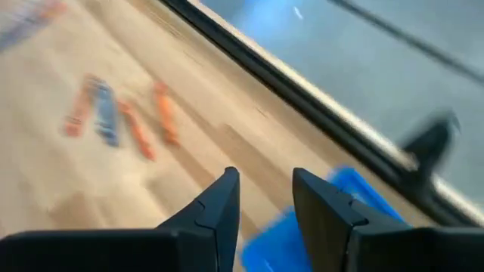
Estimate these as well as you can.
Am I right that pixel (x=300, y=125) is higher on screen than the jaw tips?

yes

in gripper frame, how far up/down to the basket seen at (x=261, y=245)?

84 millimeters down

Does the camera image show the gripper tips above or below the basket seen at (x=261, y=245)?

above

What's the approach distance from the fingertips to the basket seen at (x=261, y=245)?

45 millimeters

